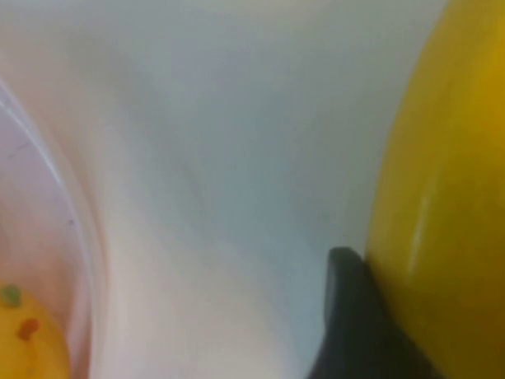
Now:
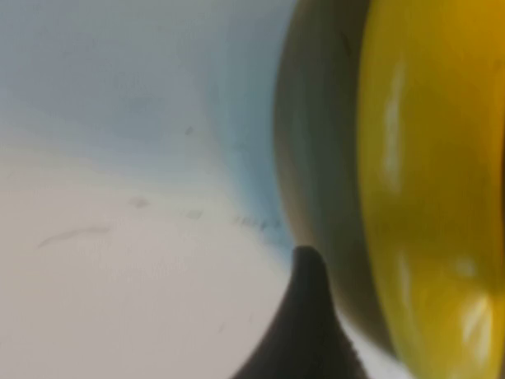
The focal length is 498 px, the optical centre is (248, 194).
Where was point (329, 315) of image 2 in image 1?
on the gripper
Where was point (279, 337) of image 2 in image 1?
on the gripper
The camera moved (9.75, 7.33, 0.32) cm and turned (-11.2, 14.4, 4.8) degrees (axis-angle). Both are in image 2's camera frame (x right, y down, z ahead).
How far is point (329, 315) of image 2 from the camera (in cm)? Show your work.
Same point in image 1: it moves with the camera, so can't triangulate
Depth by eye ≈ 8.4 cm
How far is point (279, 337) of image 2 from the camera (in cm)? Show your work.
Same point in image 1: it moves with the camera, so can't triangulate
Depth by eye ≈ 7.7 cm
